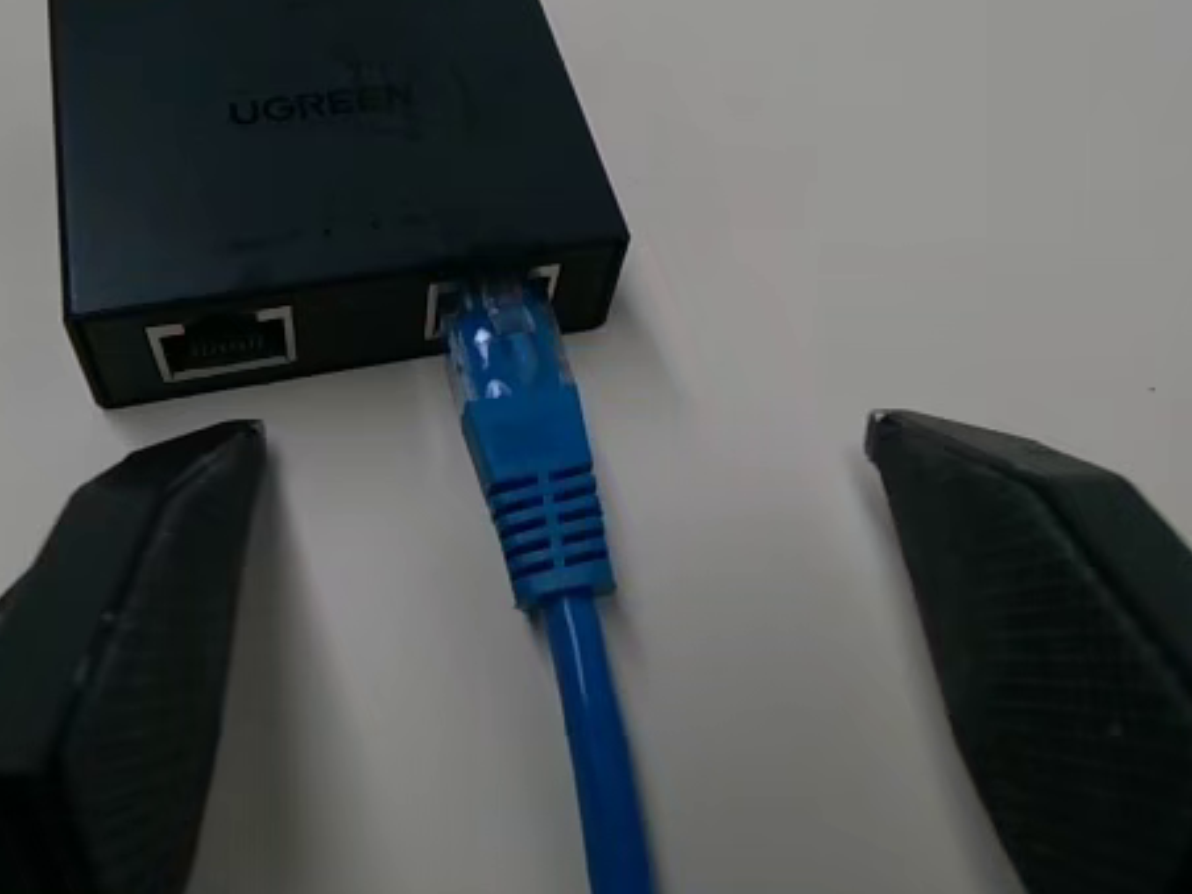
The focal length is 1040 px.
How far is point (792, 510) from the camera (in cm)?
11.4
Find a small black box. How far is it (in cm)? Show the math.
Position in the image: (307, 146)
Endpoints: (62, 200), (595, 148)
Size in pixels = sqrt((595 - 62)^2 + (200 - 148)^2) = 536 px
Real size ≈ 5.6 cm
Depth = focal length * real size / size in pixels = 1040 * 5.6 / 536 = 10.9 cm
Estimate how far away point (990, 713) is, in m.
0.077
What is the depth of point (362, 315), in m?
0.108
